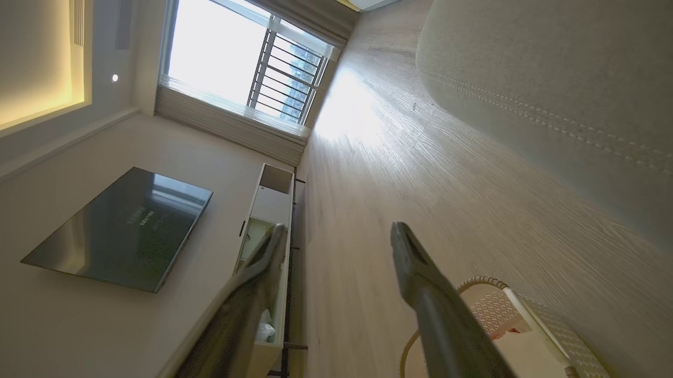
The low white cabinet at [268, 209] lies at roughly 213.6 cm from the camera.
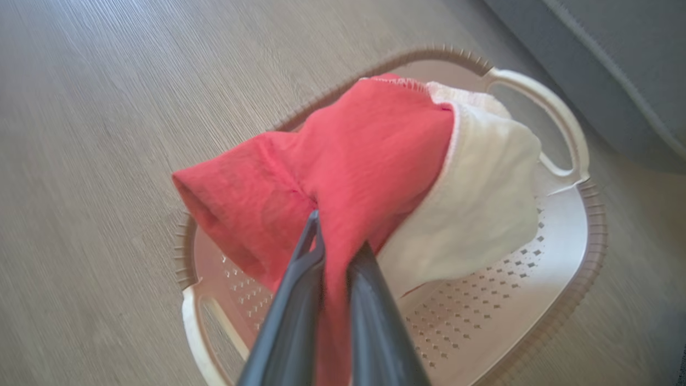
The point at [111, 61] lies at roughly 39.6 cm from the camera.
